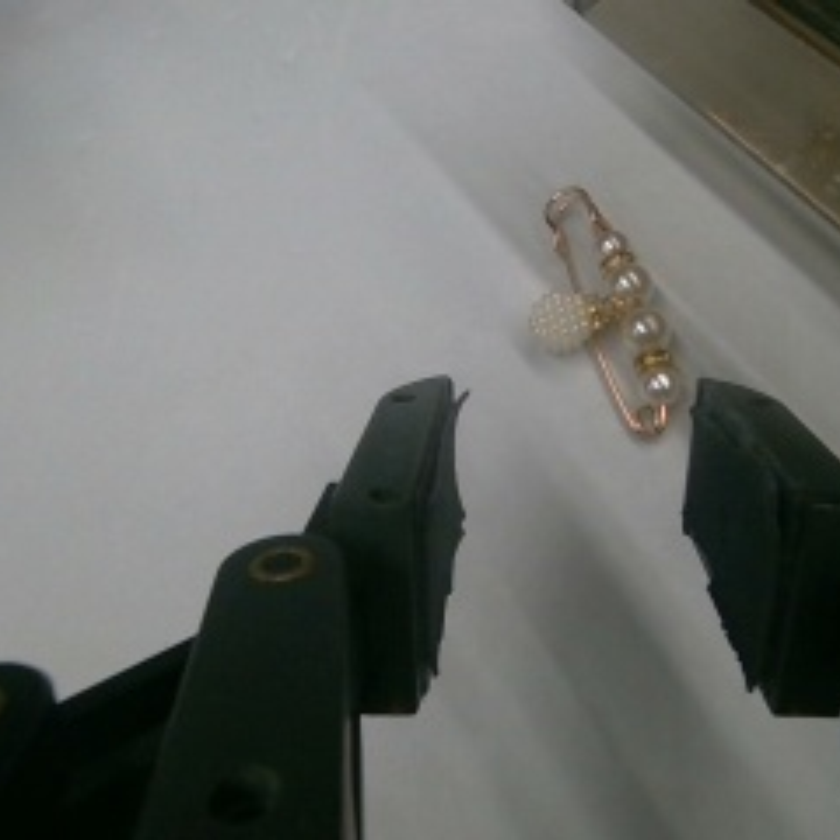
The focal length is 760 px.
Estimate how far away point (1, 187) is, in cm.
18.4
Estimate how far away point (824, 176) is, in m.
0.111
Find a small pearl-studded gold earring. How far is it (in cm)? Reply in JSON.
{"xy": [572, 316], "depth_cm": 14.5}
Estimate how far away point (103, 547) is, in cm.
14.4
